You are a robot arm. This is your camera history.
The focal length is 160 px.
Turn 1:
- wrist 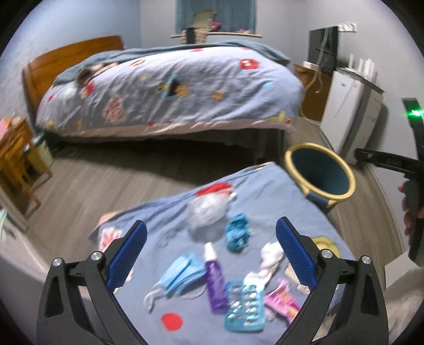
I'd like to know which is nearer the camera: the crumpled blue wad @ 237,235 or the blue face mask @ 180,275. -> blue face mask
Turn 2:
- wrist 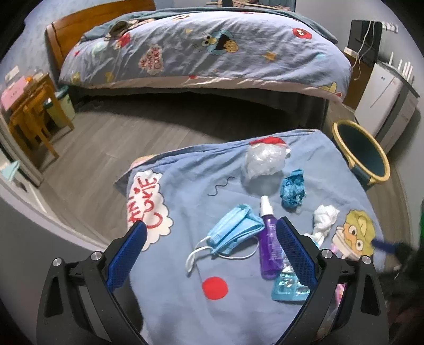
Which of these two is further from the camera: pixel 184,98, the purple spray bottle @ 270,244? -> pixel 184,98
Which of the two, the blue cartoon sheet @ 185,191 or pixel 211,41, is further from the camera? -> pixel 211,41
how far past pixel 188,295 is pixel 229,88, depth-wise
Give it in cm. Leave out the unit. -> 37.6
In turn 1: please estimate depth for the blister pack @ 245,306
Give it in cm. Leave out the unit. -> 20.1
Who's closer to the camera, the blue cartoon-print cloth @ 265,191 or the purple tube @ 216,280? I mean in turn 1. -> purple tube
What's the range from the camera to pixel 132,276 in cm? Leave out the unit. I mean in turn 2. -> 19.5
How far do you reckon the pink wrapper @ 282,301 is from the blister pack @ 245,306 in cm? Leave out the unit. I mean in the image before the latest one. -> 6.8
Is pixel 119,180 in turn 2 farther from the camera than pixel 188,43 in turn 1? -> No
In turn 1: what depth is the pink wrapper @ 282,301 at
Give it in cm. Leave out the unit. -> 20.1
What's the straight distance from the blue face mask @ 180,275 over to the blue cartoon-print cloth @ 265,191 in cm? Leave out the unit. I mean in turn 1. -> 27.7
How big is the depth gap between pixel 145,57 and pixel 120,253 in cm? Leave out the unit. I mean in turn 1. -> 59.7
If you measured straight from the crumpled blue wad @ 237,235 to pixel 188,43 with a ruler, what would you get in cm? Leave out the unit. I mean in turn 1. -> 309.8
